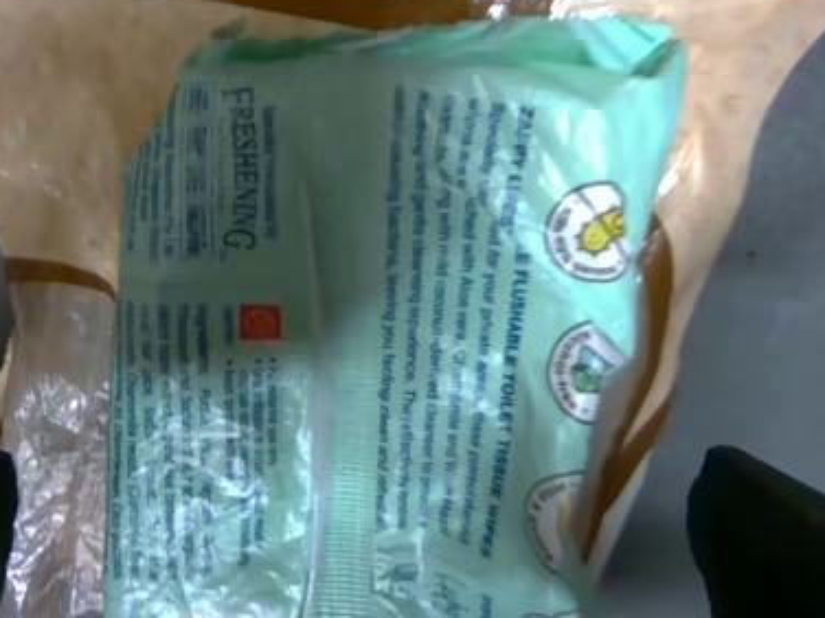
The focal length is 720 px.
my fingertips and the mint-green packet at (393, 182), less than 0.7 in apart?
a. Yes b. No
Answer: b.
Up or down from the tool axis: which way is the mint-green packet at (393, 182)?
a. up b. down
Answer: a.
